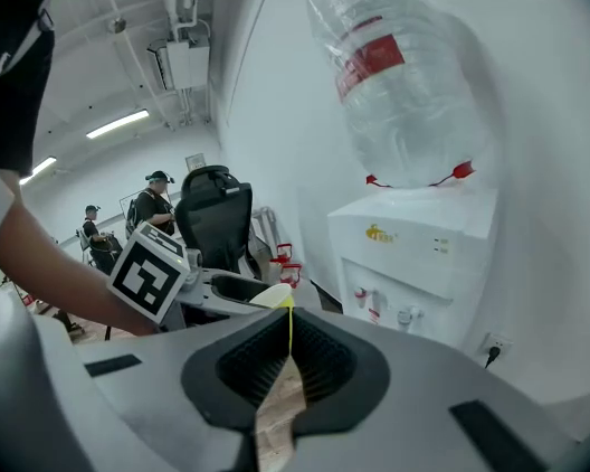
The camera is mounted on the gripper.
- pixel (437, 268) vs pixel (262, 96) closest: pixel (437, 268)
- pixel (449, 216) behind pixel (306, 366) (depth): 0.083 metres
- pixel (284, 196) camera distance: 1.250 metres
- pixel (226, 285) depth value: 0.234 metres
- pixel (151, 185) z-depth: 1.513 metres
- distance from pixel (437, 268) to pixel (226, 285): 0.287 metres
